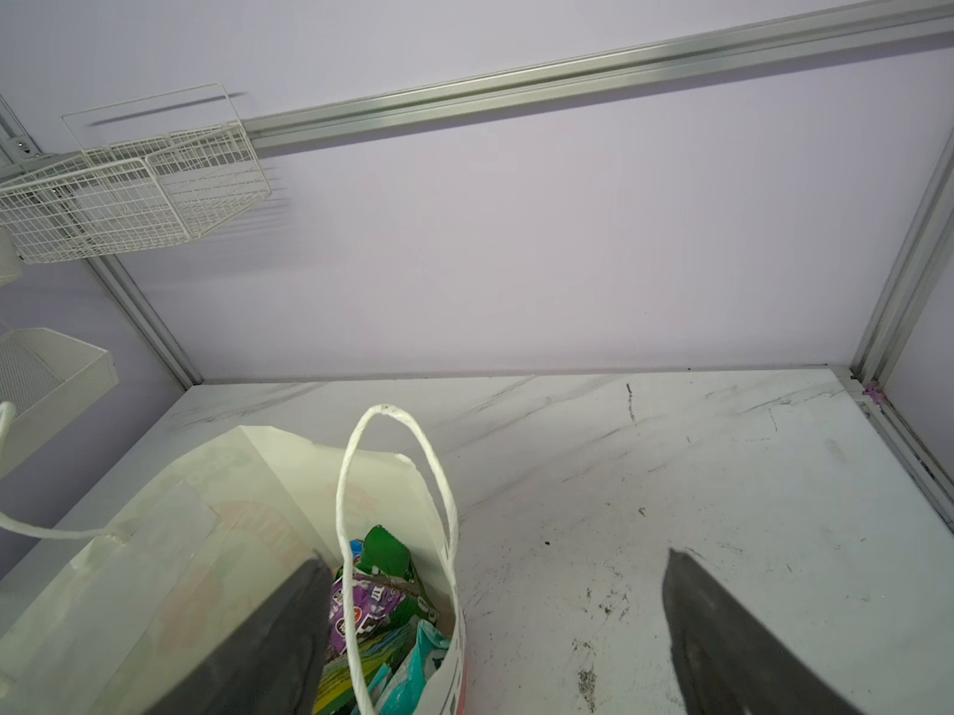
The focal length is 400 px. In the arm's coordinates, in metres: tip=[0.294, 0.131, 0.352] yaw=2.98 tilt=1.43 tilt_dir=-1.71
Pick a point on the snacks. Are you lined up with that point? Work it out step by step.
Snacks: pixel (371, 606)
Going straight down, the gripper lands: below the picture
Error right in the picture ≈ -0.120 m
Error up in the picture ≈ 0.089 m
Picture right, in the arm's axes = (cos(yaw), sin(yaw)) = (cos(2.98), sin(2.98)) = (-0.987, 0.161)
Picture up, in the arm's axes = (-sin(yaw), cos(yaw)) = (-0.161, -0.987)
Move = error right × picture right + error up × picture up = -0.120 × (-0.987, 0.161) + 0.089 × (-0.161, -0.987) = (0.104, -0.107) m
Goal = tip + move = (0.294, 0.131) + (0.104, -0.107) = (0.398, 0.024) m
Length of the move = √(0.104² + (-0.107)²) = 0.149 m
Lined up (within 0.02 m)? 0.149 ≥ 0.02, so no
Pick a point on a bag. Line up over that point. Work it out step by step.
Bag: pixel (204, 525)
Going straight down, the gripper lands: below the picture
Error right in the picture ≈ -0.218 m
Error up in the picture ≈ 0.112 m
Picture right, in the arm's axes = (cos(yaw), sin(yaw)) = (cos(2.98), sin(2.98)) = (-0.987, 0.161)
Picture up, in the arm's axes = (-sin(yaw), cos(yaw)) = (-0.161, -0.987)
Move = error right × picture right + error up × picture up = -0.218 × (-0.987, 0.161) + 0.112 × (-0.161, -0.987) = (0.197, -0.146) m
Goal = tip + move = (0.294, 0.131) + (0.197, -0.146) = (0.491, -0.015) m
Length of the move = √(0.197² + (-0.146)²) = 0.245 m
Lined up before moving (within 0.02 m)? 0.245 ≥ 0.02, so no
